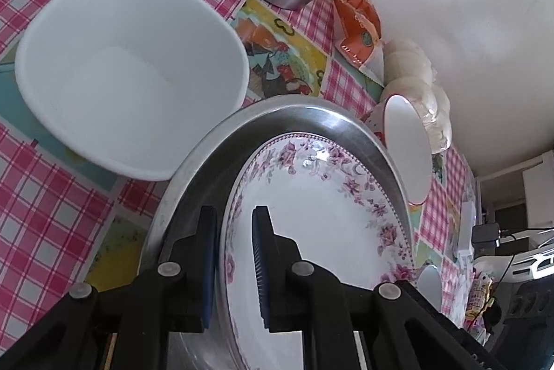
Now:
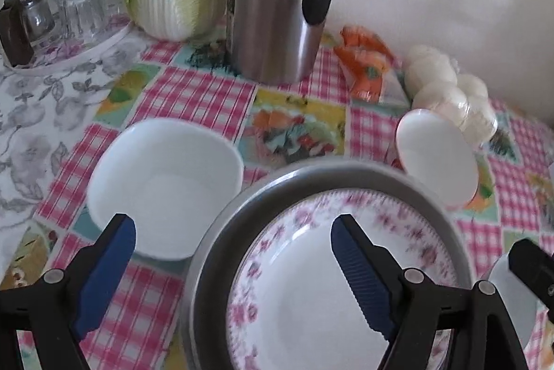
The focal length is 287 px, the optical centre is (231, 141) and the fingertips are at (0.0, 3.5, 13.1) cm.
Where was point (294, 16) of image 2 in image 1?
out of view
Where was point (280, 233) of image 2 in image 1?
[268, 162]
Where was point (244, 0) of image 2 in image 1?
out of view
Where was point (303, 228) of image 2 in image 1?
[284, 167]
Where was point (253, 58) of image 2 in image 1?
out of view
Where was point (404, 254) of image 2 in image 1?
[363, 230]
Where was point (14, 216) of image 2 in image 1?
out of view
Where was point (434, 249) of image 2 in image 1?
[394, 229]
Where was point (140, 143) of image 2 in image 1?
out of view
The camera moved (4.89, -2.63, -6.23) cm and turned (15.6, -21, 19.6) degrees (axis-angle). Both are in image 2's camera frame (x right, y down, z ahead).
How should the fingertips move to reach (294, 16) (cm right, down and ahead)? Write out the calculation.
Match in image 1: out of view, so can't triangulate
Estimated depth: about 28.7 cm
Right of the camera: about 6.9 cm
Down from the camera: about -13.6 cm
Offset = (right, down, depth) - fingertips = (6.9, -13.6, 28.7) - (0.0, 3.5, 13.1) = (6.9, -17.1, 15.6) cm
Would closing now pinch that exact spot? no
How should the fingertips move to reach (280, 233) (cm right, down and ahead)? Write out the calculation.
Match in image 1: (268, 162)
Lens distortion: small
With the camera's turn undone = (268, 162) rotated by (-15.6, 21, -19.6) degrees = (411, 215)
Parallax in x = 411 - 280 = 131 px
Pixels from centre = 411 - 231 = 180 px
Depth = (focal length * move right - pixels from centre * move ahead) / parallax = (287 * 4.89 - 180 * (-6.23)) / 131 = (1403.43 - (-1121.4)) / 131 = 2524.83 / 131 = 19.3 cm
Right of the camera: about 3.5 cm
Down from the camera: about 6.4 cm
Offset = (right, down, depth) - fingertips = (3.5, 6.4, 19.3) - (0.0, 3.5, 13.1) = (3.5, 2.9, 6.2) cm
Would closing now pinch that exact spot? no
